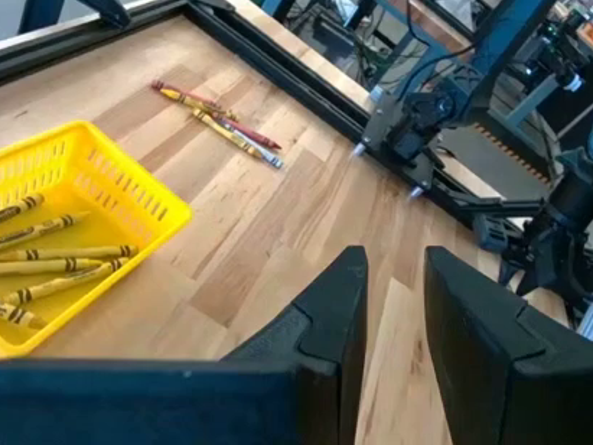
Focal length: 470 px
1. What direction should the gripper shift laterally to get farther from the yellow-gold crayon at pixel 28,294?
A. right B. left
A
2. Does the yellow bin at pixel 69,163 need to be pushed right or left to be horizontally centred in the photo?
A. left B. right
B
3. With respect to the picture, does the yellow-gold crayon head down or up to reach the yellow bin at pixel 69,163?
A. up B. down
A
